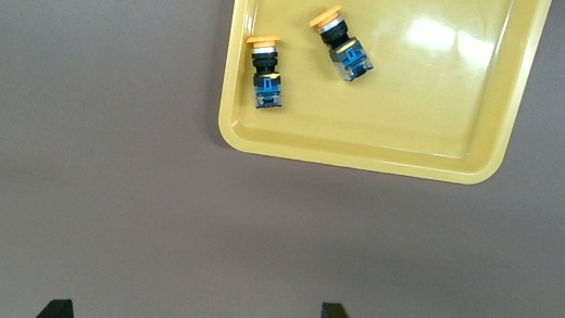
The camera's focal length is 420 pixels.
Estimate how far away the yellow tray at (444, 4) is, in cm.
46.9
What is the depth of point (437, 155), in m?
0.512
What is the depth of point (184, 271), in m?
0.546
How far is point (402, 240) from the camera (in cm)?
53.1
